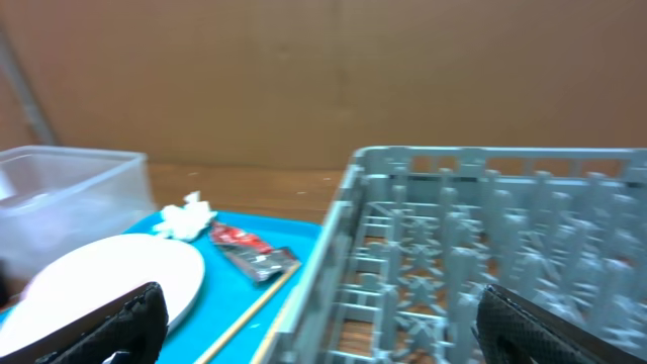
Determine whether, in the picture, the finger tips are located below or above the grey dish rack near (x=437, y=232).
below

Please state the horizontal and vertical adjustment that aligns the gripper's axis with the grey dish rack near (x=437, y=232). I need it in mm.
right by 145 millimeters, then down by 159 millimeters

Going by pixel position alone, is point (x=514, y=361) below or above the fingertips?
below

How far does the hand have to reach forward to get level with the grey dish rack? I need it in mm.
278 millimeters

